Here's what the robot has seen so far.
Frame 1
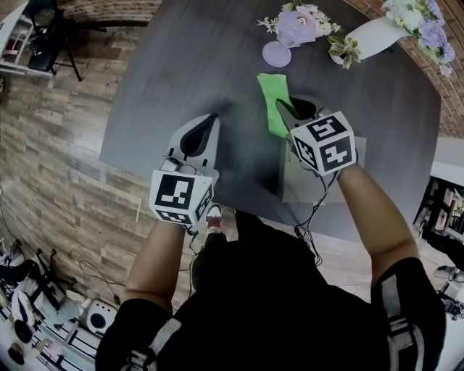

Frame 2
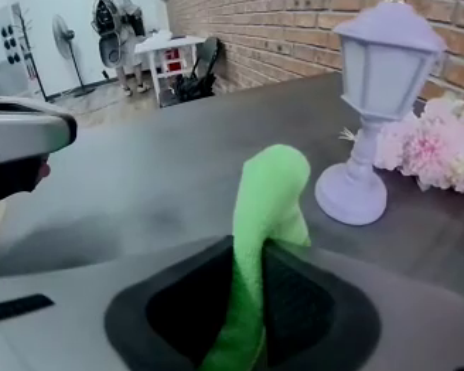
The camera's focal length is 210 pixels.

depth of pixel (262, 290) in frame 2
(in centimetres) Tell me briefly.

Roughly 10.8 cm.

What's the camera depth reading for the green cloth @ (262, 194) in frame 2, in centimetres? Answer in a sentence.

It's about 11.1 cm away.

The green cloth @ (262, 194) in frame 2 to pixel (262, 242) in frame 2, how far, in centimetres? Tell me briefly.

Just about 2.4 cm.

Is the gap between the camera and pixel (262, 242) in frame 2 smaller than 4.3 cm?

No

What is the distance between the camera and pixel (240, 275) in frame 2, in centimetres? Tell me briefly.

Close to 10.8 cm.

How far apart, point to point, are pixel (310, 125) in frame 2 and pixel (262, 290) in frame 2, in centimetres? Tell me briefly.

Close to 28.9 cm.

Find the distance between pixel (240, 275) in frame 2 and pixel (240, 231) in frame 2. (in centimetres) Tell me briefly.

roughly 2.2 cm

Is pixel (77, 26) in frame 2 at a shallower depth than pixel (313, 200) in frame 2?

No

